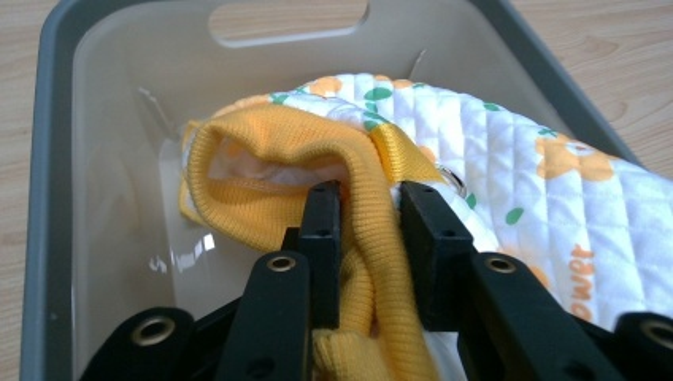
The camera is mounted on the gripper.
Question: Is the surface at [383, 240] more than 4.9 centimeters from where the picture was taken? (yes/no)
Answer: Yes.

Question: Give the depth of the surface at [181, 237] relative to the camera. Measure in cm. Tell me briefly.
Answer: It's 17.5 centimeters away.

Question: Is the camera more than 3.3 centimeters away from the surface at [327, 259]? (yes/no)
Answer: Yes.

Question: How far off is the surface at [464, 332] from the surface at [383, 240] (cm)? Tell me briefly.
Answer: The distance is about 2.8 centimeters.

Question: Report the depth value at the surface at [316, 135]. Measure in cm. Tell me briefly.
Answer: About 9.5 centimeters from the camera.

